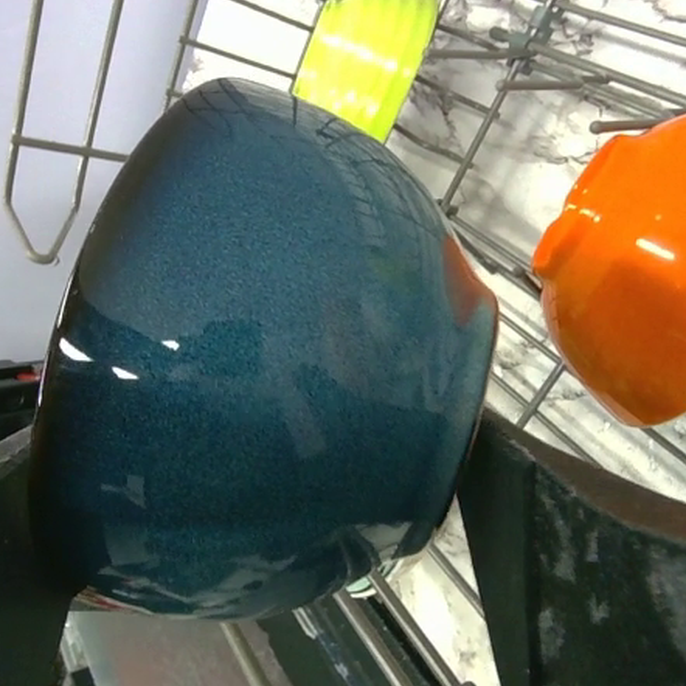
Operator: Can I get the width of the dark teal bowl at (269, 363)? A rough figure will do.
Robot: 7 cm.
